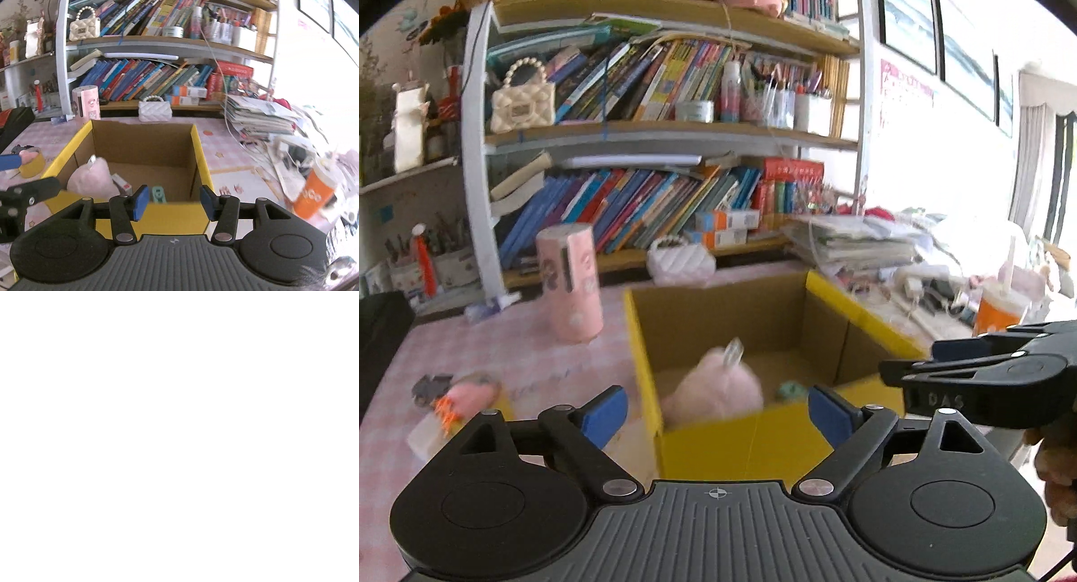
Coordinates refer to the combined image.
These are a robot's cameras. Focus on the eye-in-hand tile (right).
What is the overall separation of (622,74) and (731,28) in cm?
30.2

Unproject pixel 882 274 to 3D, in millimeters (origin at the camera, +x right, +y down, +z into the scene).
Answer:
(375, -82, 711)

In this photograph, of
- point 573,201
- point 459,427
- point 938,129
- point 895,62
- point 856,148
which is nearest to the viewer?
point 459,427

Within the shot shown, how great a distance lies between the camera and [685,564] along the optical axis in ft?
0.134

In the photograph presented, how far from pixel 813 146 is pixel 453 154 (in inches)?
37.22

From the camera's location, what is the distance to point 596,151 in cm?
66.1

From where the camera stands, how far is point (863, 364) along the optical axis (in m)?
0.339

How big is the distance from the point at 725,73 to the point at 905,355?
69.6cm

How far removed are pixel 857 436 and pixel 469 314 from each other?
63.1 centimetres

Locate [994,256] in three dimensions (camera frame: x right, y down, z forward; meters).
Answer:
(1.760, -0.344, 1.604)

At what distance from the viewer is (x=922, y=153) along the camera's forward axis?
136.2 cm

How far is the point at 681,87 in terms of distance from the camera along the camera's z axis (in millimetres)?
621

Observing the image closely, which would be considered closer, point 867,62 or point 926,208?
point 867,62

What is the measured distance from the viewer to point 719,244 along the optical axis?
0.768 metres

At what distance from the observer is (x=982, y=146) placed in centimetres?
164.2

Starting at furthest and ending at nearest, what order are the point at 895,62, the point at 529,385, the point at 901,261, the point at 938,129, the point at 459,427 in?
the point at 938,129
the point at 895,62
the point at 901,261
the point at 529,385
the point at 459,427

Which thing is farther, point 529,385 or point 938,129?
point 938,129

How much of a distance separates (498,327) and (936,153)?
6.625 feet

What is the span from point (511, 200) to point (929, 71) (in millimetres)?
1899

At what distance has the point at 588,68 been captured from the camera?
0.505 metres

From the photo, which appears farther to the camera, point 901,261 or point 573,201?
point 901,261

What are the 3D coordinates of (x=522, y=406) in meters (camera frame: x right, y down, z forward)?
(-0.233, 0.115, 0.337)

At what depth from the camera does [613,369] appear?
41.6 centimetres
